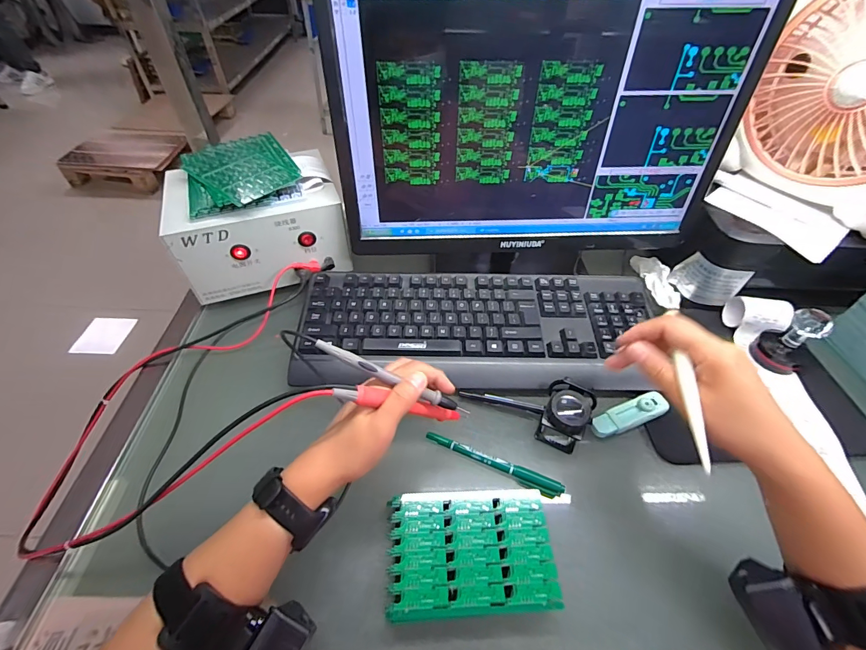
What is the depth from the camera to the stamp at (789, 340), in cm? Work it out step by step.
Edges: (819, 309), (765, 369)
Real size parallel to the image plane ≈ 9.3 cm
Size in pixels = √((819 - 765)² + (369 - 309)²) = 81 px
Focal length ≈ 380 px
Distance = focal length × real size / size in pixels = 380 × 9.3 / 81 = 43.6 cm
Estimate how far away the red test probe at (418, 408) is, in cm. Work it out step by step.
Edges: (332, 389), (459, 413)
Real size parallel to the image plane ≈ 10.7 cm
Size in pixels = √((459 - 332)² + (413 - 389)²) = 129 px
Distance = focal length × real size / size in pixels = 380 × 10.7 / 129 = 31.5 cm
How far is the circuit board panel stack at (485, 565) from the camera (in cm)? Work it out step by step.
Edges: (387, 569), (557, 567)
Real size parallel to the image plane ≈ 14.3 cm
Size in pixels = √((557 - 387)² + (569 - 567)²) = 170 px
Distance = focal length × real size / size in pixels = 380 × 14.3 / 170 = 32.0 cm
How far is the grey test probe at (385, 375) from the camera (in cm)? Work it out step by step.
Edges: (313, 344), (457, 408)
Real size parallel to the image plane ≈ 13.0 cm
Size in pixels = √((457 - 313)² + (408 - 344)²) = 158 px
Distance = focal length × real size / size in pixels = 380 × 13.0 / 158 = 31.3 cm
